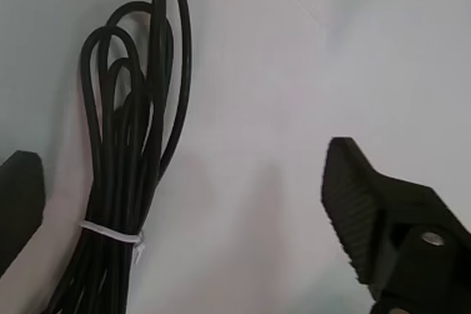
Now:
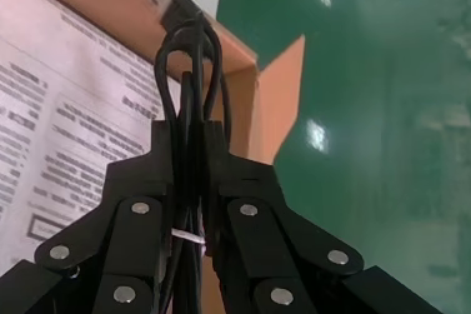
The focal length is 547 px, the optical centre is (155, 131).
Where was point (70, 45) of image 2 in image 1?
out of view
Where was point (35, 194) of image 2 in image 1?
out of view
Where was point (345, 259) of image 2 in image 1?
on the gripper
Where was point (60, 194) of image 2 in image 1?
out of view
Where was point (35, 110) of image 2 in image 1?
out of view
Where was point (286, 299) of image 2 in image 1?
on the gripper
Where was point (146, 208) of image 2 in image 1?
on the gripper
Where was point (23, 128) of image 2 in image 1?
out of view
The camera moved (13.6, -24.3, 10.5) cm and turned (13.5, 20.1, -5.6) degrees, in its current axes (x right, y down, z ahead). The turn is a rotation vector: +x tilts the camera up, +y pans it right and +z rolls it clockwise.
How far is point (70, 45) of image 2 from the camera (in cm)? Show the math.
Match in image 1: out of view, so can't triangulate
Estimated depth ≈ 24.0 cm
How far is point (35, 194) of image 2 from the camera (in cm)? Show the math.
Match in image 1: out of view, so can't triangulate
Estimated depth ≈ 22.0 cm
